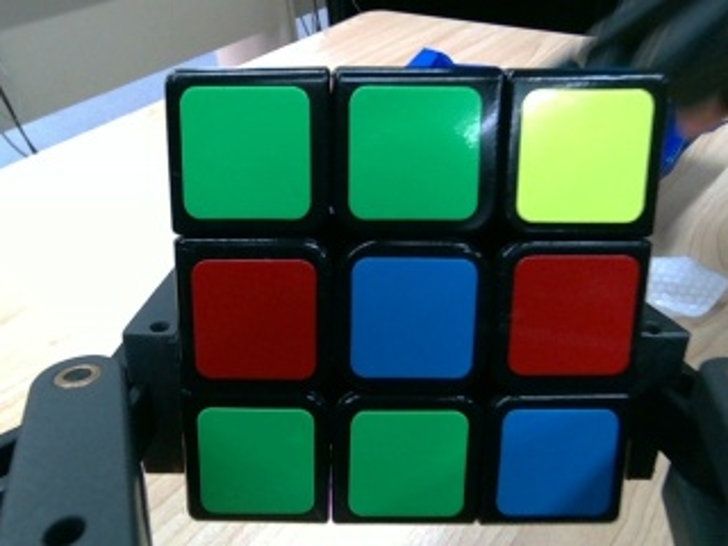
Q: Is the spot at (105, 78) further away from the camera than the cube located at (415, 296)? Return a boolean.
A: True
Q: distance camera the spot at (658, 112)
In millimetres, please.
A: Looks like 64 millimetres.
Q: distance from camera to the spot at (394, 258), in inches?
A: Approximately 2.6 inches.
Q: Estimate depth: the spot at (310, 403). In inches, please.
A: It's about 2.8 inches away.
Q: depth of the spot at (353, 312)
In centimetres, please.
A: That's 6.8 centimetres.
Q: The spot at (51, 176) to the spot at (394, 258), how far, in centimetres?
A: I'd say 41.0 centimetres.
